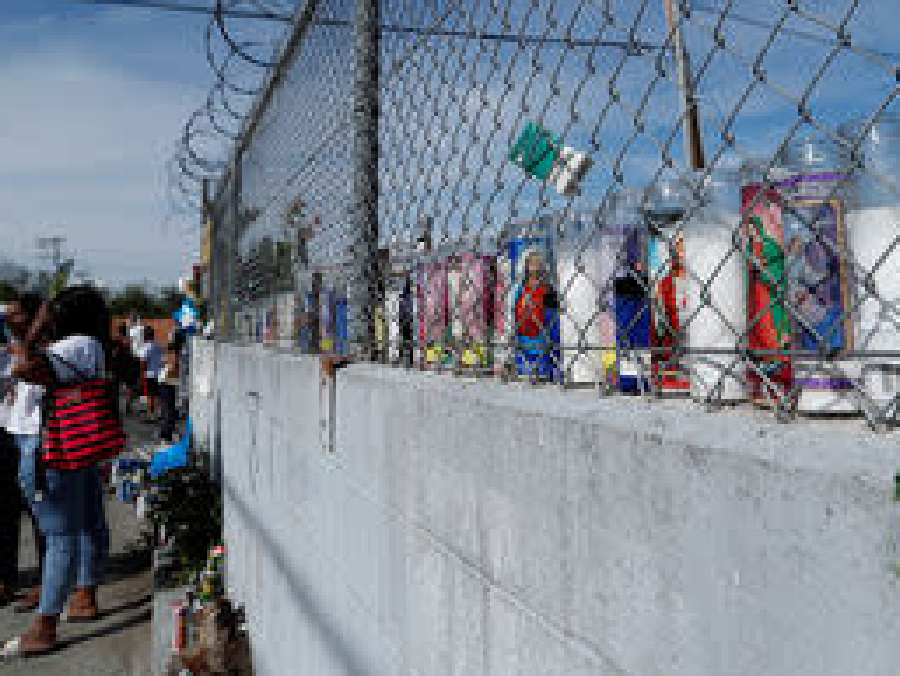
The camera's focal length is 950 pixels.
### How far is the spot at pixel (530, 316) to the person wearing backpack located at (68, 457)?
around 3.4 m

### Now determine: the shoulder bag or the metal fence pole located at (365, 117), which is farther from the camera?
the shoulder bag

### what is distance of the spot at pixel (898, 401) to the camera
around 1.0 m

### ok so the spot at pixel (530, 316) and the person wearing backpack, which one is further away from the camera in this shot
the person wearing backpack

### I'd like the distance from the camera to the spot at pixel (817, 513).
around 0.9 m

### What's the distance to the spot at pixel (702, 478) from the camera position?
around 1.0 m

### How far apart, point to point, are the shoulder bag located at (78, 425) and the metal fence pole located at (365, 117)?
around 2.7 m

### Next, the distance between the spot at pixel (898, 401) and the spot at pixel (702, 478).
around 0.2 m

